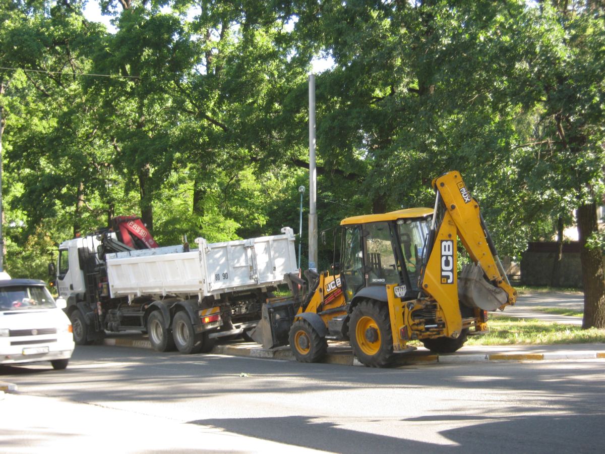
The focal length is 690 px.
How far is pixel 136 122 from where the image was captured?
27391 mm

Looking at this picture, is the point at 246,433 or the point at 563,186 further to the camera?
the point at 563,186

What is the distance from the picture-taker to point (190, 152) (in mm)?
24031

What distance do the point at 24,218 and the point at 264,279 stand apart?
104ft

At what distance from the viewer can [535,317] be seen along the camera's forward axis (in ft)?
75.8

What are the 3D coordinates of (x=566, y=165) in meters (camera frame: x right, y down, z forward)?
(5.36, -1.24, 13.98)

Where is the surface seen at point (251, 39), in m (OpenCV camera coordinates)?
(-1.74, -6.36, 23.42)

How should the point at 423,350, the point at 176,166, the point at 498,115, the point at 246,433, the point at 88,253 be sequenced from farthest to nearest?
the point at 176,166 > the point at 88,253 > the point at 498,115 > the point at 423,350 > the point at 246,433

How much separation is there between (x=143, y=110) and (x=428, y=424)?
68.7 ft

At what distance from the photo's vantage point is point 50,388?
38.4ft

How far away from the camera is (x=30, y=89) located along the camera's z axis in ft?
109

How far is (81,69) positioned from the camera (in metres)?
31.0

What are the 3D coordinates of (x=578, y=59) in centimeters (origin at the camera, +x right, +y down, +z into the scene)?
(569, -344, 1421)

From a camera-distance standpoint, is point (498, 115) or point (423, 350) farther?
point (498, 115)

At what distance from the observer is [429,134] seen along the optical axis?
16.9 meters

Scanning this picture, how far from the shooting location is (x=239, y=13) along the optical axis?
76.4ft

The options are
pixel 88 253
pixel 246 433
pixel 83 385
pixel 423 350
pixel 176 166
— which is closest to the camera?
pixel 246 433

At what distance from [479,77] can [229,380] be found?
8761 mm

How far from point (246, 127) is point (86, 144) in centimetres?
993

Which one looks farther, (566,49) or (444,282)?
(566,49)

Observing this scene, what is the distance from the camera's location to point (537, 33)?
46.9ft

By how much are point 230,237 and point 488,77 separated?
14.9 meters

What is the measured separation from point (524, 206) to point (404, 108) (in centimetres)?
437
